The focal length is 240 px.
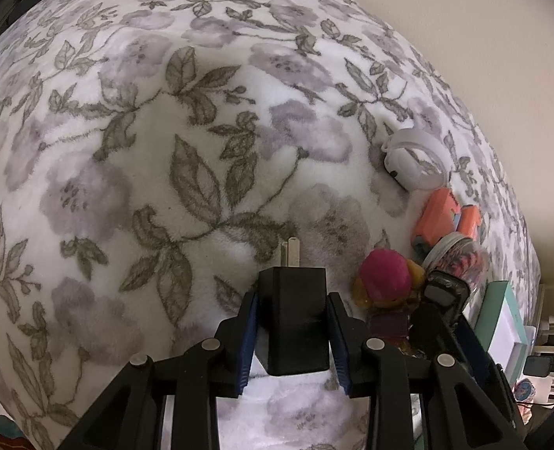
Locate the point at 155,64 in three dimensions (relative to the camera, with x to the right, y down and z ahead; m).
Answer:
(-0.096, -0.126, 0.139)

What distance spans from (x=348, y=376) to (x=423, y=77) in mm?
372

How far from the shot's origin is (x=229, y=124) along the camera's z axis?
0.149m

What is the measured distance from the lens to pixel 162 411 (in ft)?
0.186

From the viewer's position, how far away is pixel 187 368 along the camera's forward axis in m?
0.063

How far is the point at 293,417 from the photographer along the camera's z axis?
122 millimetres

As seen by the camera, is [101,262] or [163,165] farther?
[163,165]

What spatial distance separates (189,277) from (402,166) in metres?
0.179

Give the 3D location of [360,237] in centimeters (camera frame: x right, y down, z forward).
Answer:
(5.8, 0.8, 16.2)

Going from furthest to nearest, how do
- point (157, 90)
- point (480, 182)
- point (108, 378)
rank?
point (480, 182) → point (157, 90) → point (108, 378)

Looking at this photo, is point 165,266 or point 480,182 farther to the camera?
point 480,182

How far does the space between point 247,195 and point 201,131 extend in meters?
0.053

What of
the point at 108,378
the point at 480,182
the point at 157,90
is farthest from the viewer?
the point at 480,182

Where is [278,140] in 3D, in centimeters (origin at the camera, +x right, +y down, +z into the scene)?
(0.1, -5.8, 15.8)

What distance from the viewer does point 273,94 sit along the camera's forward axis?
16.4cm

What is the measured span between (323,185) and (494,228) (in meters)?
0.290

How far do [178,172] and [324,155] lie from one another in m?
0.100

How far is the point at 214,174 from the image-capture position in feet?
0.459

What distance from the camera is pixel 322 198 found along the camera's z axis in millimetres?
158

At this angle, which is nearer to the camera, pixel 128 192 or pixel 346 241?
pixel 128 192

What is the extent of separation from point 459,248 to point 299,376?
143mm

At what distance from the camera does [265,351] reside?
0.101 meters

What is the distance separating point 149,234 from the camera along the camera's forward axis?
122 mm
